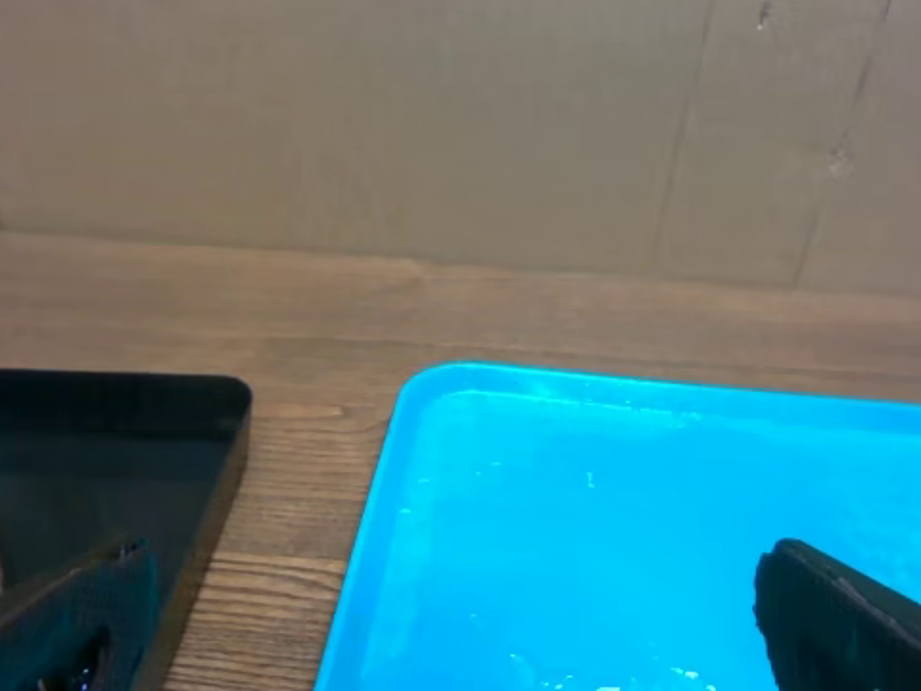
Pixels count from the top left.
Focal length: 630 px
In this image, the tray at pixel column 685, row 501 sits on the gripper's right.
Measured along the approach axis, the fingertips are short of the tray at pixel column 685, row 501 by 202 millimeters.
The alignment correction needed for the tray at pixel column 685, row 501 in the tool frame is 126 millimeters right and 156 millimeters down.
